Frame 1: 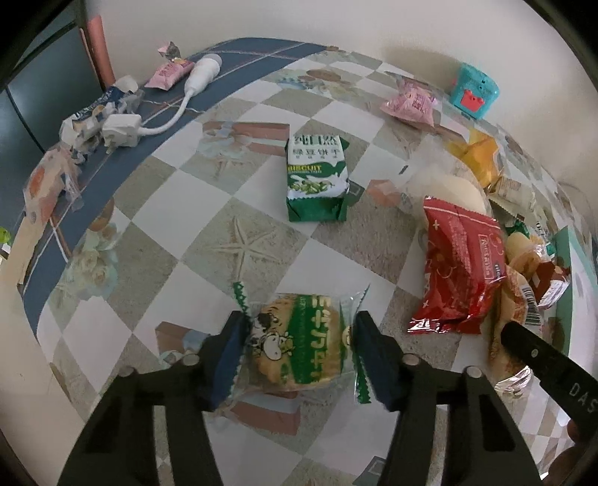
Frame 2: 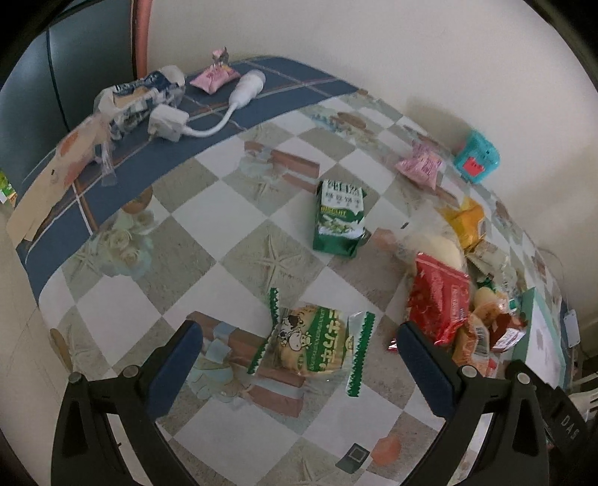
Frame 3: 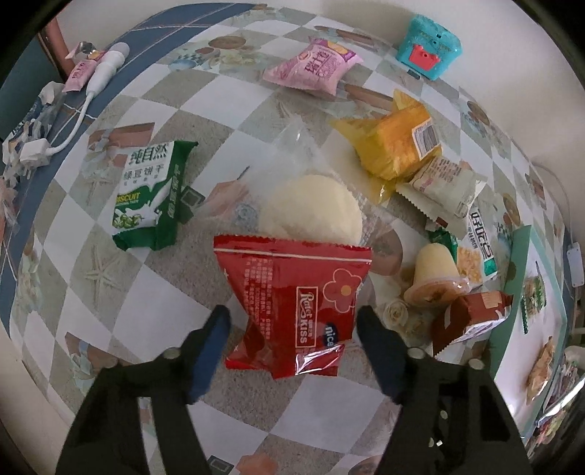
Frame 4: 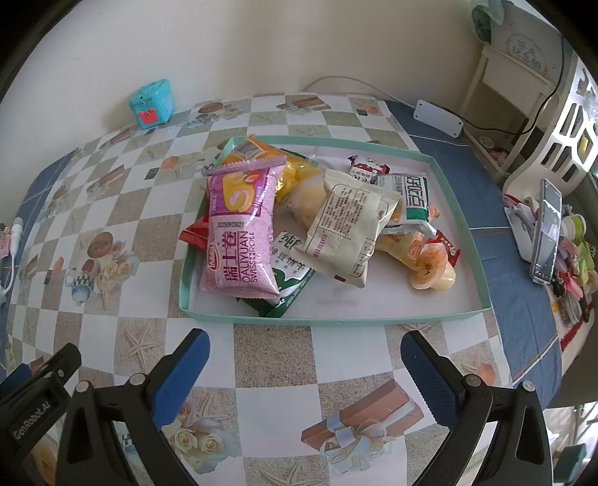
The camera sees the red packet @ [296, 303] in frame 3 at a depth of 95mm.
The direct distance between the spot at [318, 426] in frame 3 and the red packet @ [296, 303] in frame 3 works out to 106mm.
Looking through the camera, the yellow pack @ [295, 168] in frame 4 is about 203mm away.
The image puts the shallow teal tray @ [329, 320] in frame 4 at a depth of 172mm.
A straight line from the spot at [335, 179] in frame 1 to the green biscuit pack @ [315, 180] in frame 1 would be 13mm long.
